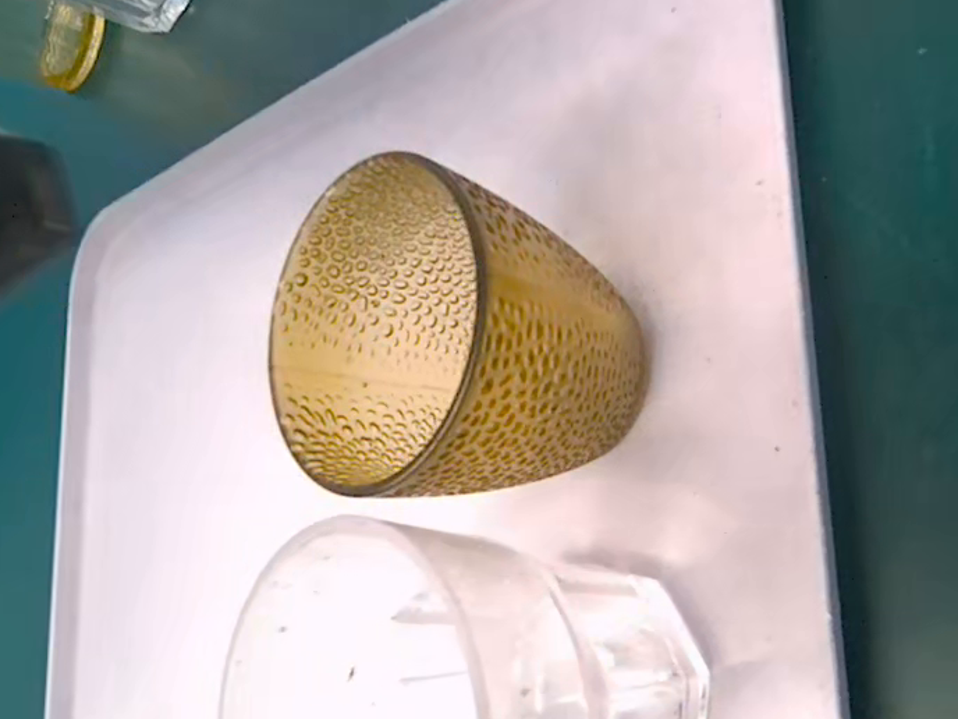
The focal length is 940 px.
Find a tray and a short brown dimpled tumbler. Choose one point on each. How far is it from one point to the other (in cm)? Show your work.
Tray: at (582, 82), depth ≈ 28.7 cm
Short brown dimpled tumbler: at (453, 339), depth ≈ 21.1 cm
Offset in the image plane ≈ 8.3 cm
Depth offset = 28.7 − 21.1 = 7.6 cm
Straight-line distance = √(offset in the image plane² + depth offset²) = √(8.3² + 7.6²) = 11.3 cm
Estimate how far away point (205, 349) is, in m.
0.41
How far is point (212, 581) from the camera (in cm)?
38.2
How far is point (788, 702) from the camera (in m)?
0.22
